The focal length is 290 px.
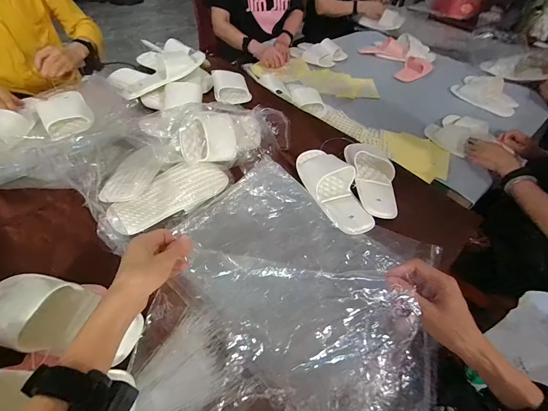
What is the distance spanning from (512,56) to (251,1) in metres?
1.30

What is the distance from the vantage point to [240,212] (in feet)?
1.78

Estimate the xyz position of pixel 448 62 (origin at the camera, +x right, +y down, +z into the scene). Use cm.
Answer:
(80.8, -66.3, 132.7)

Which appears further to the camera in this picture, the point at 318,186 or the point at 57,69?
the point at 57,69

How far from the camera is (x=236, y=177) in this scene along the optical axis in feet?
2.03

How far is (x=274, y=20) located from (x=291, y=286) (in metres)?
1.41

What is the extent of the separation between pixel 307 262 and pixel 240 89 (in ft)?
1.78

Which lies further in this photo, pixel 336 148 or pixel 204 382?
pixel 336 148

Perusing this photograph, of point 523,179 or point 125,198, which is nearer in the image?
point 125,198

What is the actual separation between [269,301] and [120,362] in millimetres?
208

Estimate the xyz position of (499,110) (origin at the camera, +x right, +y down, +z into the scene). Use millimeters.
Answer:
(866, -366, 1099)

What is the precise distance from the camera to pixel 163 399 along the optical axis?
0.35 metres

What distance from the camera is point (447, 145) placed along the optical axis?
3.216ft

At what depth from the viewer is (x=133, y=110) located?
755 mm

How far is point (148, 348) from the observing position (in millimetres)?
371

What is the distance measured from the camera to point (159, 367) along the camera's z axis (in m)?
0.36

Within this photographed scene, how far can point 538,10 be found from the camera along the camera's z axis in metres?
1.76

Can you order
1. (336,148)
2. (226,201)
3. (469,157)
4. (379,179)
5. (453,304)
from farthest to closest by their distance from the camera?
(469,157) → (336,148) → (379,179) → (226,201) → (453,304)

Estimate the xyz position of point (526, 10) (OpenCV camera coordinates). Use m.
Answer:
(1.540, -1.189, 1.747)

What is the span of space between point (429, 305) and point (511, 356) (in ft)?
1.41

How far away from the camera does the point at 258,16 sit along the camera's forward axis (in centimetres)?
137.3

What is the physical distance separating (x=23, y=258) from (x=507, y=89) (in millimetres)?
1769

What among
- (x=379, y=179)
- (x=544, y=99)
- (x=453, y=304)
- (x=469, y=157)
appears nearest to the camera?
(x=453, y=304)
